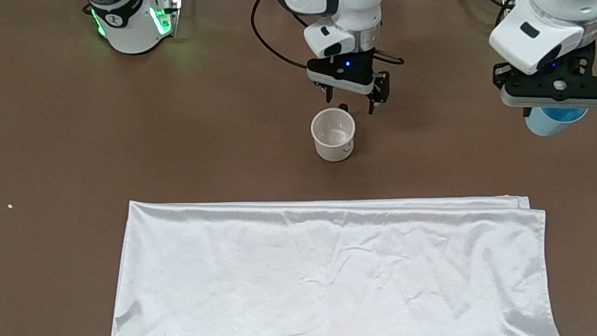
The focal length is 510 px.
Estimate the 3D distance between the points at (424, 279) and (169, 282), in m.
0.53
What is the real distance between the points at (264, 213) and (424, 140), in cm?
40.1
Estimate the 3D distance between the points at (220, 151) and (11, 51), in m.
0.62
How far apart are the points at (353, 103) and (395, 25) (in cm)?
24.0
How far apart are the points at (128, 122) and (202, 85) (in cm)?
19.5
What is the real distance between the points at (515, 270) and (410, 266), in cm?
21.8
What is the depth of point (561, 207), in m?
1.12
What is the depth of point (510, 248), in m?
1.07
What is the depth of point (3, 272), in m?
1.09
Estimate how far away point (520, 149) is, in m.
1.16
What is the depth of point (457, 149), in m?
1.16
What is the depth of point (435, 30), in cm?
128.1
